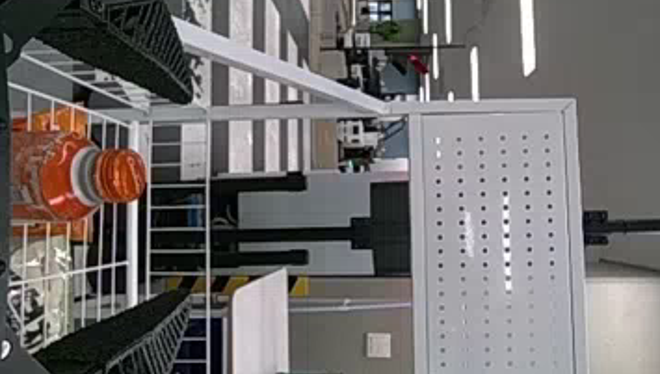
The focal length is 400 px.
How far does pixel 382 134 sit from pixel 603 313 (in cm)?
636.7

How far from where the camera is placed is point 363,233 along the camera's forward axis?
1348 mm

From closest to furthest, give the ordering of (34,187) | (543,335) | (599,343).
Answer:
(34,187), (543,335), (599,343)

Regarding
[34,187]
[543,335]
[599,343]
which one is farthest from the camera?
[599,343]

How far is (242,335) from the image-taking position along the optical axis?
3.917 ft

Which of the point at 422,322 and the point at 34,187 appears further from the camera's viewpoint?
the point at 422,322

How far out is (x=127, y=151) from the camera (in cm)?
29.1

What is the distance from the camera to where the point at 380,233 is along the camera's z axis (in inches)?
52.93

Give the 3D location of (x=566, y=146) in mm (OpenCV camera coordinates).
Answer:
(269, -47, 446)

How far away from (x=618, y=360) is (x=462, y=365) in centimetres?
198.4

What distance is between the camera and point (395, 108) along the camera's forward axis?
0.472 m

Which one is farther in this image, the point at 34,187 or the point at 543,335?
the point at 543,335

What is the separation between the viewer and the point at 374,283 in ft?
6.847

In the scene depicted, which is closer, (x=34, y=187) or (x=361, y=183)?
(x=34, y=187)

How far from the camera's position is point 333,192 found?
2239mm

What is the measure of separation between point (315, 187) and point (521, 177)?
1837 millimetres

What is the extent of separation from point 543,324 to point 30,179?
1.607ft

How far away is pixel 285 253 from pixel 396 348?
835mm

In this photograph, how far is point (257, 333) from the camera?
1.321 meters

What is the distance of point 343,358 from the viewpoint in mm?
2066

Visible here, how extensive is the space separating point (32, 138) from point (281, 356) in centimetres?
146.3

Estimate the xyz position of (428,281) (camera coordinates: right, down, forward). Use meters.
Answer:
(0.112, 0.108, 0.451)

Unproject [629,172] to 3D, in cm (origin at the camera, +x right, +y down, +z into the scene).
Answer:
(178.8, -8.9, 230.8)
